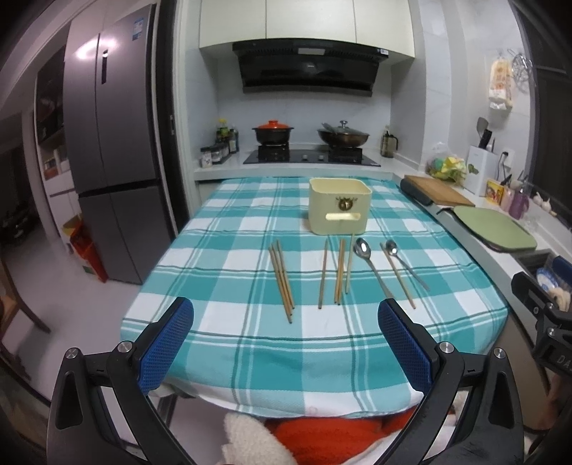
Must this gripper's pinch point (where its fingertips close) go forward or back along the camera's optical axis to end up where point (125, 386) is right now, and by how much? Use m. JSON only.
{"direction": "back", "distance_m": 0.087}

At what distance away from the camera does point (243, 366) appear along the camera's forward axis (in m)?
0.278

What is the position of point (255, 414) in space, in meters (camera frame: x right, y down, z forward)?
(-0.041, 0.253, 0.238)

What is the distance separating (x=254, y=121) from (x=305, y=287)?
137.3cm

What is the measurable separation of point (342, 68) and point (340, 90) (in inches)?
8.78

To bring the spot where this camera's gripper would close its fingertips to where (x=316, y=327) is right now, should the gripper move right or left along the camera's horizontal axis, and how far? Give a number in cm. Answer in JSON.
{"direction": "right", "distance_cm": 5.4}

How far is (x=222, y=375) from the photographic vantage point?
0.868 ft

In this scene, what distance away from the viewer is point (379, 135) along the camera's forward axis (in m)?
1.428

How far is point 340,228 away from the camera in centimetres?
58.9

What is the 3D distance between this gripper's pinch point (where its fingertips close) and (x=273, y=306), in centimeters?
27.3

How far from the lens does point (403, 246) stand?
54.0cm

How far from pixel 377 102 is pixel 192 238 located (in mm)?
1536

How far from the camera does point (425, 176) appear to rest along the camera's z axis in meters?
1.000

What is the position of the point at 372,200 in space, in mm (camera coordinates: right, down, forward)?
(348, -144, 815)

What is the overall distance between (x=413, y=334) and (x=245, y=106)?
5.366 ft

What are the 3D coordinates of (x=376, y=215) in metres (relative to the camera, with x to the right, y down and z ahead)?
(0.311, -0.070, 0.698)

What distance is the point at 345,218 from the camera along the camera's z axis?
0.574 m

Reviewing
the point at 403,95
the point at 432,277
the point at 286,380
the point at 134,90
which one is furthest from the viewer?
the point at 403,95

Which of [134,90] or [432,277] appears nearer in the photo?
[432,277]

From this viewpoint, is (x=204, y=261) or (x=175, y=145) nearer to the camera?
(x=204, y=261)

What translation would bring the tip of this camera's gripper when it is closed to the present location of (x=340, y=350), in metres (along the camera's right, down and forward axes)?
(0.086, 0.139, 0.169)

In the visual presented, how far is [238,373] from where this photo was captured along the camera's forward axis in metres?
0.269

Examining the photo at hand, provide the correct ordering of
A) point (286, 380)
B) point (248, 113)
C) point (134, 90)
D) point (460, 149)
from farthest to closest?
point (248, 113)
point (460, 149)
point (134, 90)
point (286, 380)

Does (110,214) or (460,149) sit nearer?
(460,149)

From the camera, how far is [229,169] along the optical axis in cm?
103.1

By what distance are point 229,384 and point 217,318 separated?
0.129m

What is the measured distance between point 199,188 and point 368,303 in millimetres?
1003
